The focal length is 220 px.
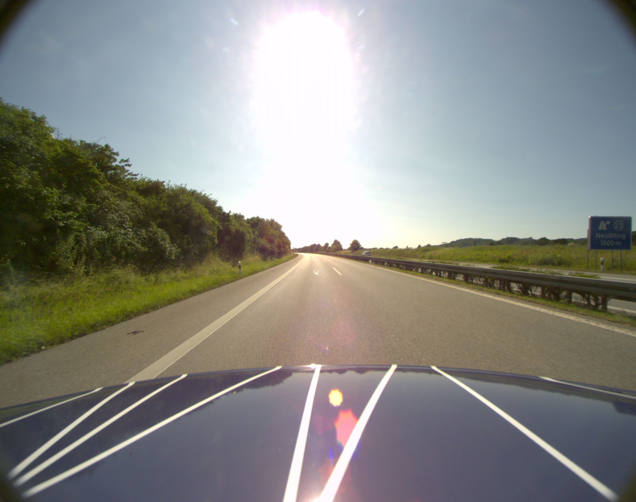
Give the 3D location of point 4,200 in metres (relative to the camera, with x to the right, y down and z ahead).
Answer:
(-9.54, -1.60, 6.77)

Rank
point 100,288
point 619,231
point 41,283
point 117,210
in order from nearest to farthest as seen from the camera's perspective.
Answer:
1. point 41,283
2. point 100,288
3. point 117,210
4. point 619,231

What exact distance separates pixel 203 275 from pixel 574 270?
30206 mm

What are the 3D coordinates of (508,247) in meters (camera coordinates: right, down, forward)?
(27.38, -0.82, 32.35)

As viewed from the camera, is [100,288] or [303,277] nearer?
[100,288]

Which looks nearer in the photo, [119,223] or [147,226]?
[119,223]

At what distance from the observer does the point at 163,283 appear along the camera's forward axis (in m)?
11.9

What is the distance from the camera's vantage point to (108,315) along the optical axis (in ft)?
17.8

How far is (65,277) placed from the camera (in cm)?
843

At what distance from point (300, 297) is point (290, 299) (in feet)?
1.27

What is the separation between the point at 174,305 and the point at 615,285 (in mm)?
20045

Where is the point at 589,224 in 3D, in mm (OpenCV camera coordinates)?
(20042, -2143, 16563)

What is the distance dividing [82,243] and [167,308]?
597 cm

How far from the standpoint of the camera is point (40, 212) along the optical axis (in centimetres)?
730

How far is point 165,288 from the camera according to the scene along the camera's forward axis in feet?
37.3

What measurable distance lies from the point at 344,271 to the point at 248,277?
7.29 m

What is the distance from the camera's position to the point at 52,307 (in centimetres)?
705

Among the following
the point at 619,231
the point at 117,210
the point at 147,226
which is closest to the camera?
the point at 117,210

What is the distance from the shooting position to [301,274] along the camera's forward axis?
53.6 ft

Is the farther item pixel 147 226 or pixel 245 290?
pixel 147 226

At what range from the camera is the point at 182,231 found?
18033 mm

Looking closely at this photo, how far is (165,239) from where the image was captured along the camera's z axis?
44.0ft

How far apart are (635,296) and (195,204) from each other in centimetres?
2306
